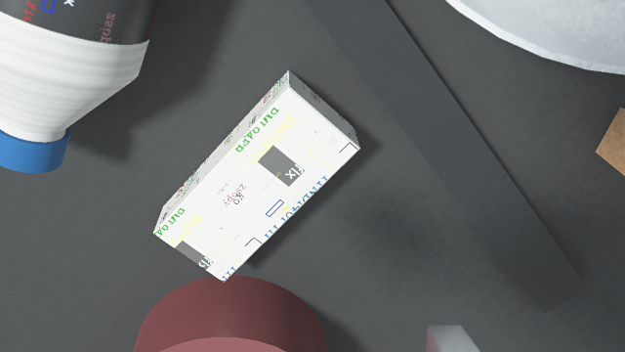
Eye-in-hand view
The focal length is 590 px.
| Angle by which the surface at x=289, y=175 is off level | 0 deg |
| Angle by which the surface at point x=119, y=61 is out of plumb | 31 deg |
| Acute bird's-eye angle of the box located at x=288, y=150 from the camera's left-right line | 47 deg |
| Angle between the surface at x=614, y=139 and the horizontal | 90 deg |
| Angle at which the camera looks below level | 64 deg |
